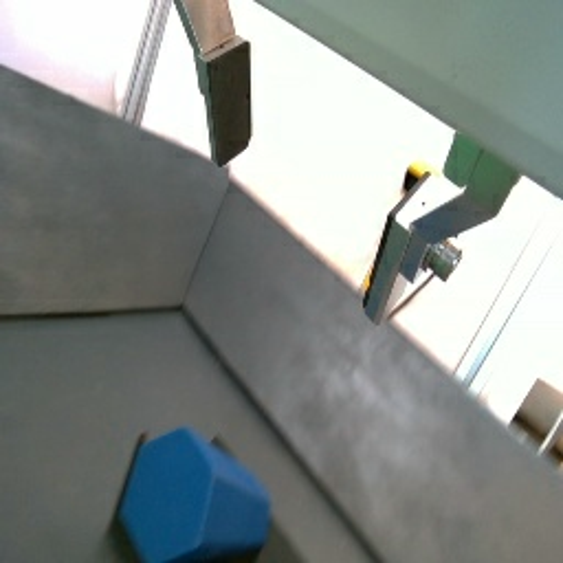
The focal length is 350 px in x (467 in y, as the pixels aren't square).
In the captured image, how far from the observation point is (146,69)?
0.929 meters

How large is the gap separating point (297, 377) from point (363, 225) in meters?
0.259

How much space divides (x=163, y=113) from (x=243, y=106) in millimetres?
882

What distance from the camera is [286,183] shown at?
26.98 inches

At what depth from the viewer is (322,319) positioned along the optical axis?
51.0 cm

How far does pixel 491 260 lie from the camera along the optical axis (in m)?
0.520

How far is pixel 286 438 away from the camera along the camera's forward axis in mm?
435

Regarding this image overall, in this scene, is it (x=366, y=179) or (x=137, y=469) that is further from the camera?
(x=366, y=179)

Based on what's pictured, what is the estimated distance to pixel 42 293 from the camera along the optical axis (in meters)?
0.376

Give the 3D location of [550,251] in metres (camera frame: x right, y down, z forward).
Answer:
(0.369, -0.032, 0.455)

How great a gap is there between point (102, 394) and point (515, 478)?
468 mm

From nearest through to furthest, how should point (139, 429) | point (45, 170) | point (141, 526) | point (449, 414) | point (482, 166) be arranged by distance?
point (482, 166)
point (141, 526)
point (139, 429)
point (45, 170)
point (449, 414)

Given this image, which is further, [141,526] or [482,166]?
[141,526]

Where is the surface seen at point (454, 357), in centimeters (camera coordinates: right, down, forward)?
(28.5, 8.8, 54.3)

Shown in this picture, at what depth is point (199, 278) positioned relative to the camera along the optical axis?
561mm

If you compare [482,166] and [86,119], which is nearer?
[482,166]

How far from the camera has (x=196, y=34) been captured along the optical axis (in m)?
0.131

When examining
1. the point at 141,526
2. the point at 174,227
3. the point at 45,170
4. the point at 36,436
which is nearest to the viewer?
the point at 141,526

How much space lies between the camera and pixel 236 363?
0.488m

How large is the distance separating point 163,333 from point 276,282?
0.583 ft

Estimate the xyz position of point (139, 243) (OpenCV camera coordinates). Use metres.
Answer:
(-0.191, -0.043, 0.485)

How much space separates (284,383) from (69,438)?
0.258m

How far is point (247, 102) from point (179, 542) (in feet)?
0.517
